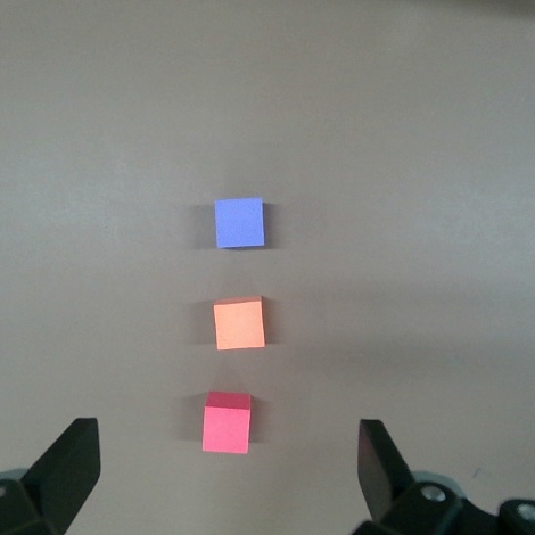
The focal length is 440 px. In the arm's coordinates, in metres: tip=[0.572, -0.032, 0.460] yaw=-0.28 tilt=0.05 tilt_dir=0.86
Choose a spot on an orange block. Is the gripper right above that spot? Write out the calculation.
Orange block: at (238, 315)
Going straight down, the gripper lands at: (242, 312)
Gap right in the picture ≈ -0.006 m
Gap up in the picture ≈ -0.004 m
Picture right, in the arm's axes = (cos(yaw), sin(yaw)) = (cos(-0.28), sin(-0.28)) = (0.961, -0.276)
Picture up, in the arm's axes = (-sin(yaw), cos(yaw)) = (0.276, 0.961)
Move = gap right × picture right + gap up × picture up = -0.006 × (0.961, -0.276) + (-0.004) × (0.276, 0.961) = (-0.007, -0.002) m
New position = tip + move = (0.572, -0.032) + (-0.007, -0.002) = (0.565, -0.034) m
Distance to move = √((-0.007)² + (-0.002)²) = 0.007 m
Lined up (within 0.02 m)? 0.007 < 0.02, so yes
